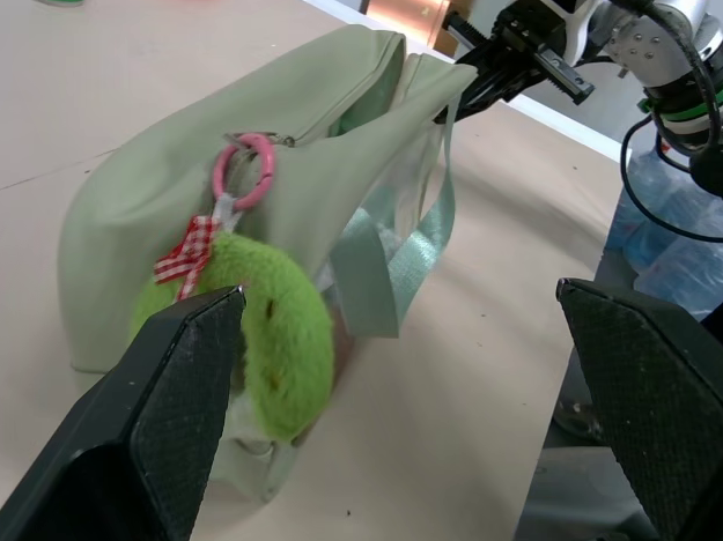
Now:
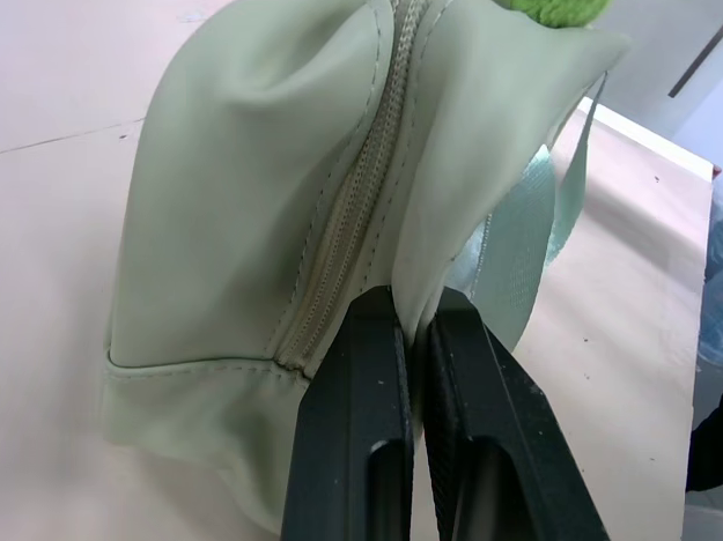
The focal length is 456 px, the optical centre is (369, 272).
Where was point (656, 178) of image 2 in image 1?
[574, 167]
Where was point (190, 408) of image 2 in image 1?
hidden
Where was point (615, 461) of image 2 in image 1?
[493, 407]
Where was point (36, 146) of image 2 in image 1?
[17, 187]
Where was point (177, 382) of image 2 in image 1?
hidden
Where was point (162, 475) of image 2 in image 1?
hidden
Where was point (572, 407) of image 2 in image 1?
[463, 368]
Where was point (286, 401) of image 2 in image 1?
hidden
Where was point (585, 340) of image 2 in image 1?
[483, 315]
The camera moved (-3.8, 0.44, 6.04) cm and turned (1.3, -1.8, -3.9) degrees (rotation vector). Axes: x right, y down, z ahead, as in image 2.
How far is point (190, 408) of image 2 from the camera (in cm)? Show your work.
In image 1: hidden, so can't triangulate
Estimated depth ≈ 12.0 cm
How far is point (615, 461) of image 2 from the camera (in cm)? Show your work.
In image 1: (493, 407)
Lens distortion: small
Without the rotation = (493, 407) rotated by (-1.3, 1.8, 3.9) degrees = (499, 428)
Disparity in x = 499 - 615 = -116 px
Pixels from centre = 499 - 369 = 130 px
Depth = (focal length × move right - pixels from centre × move ahead) / disparity = (456 × (-3.8) - 130 × 6.04) / (-116) = (-1732.8 - 785.2) / (-116) = -2518 / (-116) = 21.7 cm
